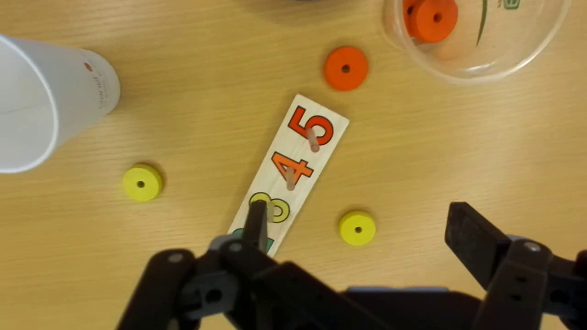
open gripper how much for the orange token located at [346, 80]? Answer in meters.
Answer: About 0.039 meters, judging by the image.
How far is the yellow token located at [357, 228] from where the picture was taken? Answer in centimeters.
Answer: The camera is 34.4 centimeters from the yellow token located at [357, 228].
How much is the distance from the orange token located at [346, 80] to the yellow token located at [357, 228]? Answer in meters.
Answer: It's about 0.149 meters.
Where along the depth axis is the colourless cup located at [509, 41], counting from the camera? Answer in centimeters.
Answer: I'd estimate 28.8 centimeters.
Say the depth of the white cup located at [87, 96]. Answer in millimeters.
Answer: 242 millimeters or so.
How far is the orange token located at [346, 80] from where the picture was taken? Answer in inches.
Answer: 11.5 inches, roughly.
